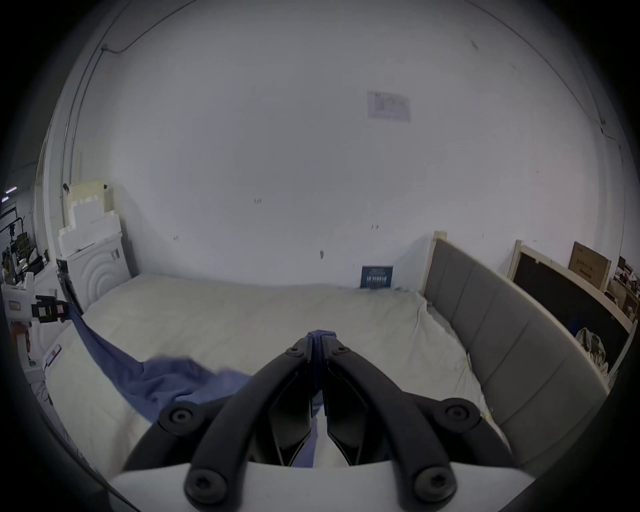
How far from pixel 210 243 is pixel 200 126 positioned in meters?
0.723

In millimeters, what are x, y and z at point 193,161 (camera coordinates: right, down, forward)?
(-753, -563, 865)

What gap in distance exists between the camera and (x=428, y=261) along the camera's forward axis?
91.7cm

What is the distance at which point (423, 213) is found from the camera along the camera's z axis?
2.949 ft

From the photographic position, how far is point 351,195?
0.900m

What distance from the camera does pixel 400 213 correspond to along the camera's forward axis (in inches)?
35.86

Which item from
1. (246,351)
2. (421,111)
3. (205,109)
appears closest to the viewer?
(246,351)

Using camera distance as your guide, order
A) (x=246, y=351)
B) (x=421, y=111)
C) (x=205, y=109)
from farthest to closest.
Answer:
(x=205, y=109)
(x=421, y=111)
(x=246, y=351)

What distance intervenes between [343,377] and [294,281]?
1019 mm

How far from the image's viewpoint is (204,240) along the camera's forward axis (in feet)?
3.364

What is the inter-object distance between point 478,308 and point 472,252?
0.666 metres

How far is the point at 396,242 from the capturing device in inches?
37.96

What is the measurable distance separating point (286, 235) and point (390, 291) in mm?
635

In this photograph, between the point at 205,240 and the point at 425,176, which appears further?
the point at 205,240

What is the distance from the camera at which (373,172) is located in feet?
2.793

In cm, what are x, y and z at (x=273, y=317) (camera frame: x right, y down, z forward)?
(-19.9, 26.0, 76.8)

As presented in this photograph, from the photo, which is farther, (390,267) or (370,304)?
(390,267)

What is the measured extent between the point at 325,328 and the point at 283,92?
45.03 inches

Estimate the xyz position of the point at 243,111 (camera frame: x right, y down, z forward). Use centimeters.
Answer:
(-40.8, -77.4, 76.3)

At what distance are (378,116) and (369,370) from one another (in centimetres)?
104.0

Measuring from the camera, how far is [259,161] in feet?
2.832

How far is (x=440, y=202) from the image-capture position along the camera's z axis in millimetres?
869

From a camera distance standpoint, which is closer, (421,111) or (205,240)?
(421,111)
